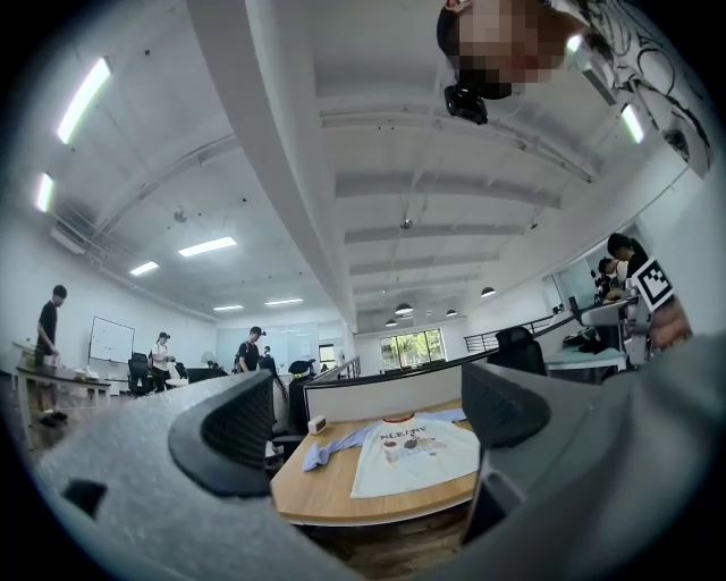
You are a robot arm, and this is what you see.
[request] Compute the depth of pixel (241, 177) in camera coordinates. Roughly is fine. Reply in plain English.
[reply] The camera sees pixel (241, 177) at a depth of 1.93 m.
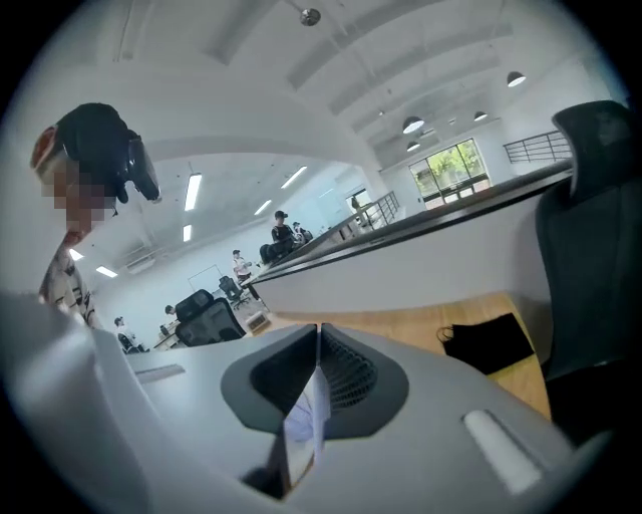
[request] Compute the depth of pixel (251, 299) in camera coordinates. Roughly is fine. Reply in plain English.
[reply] The camera sees pixel (251, 299) at a depth of 4.30 m.
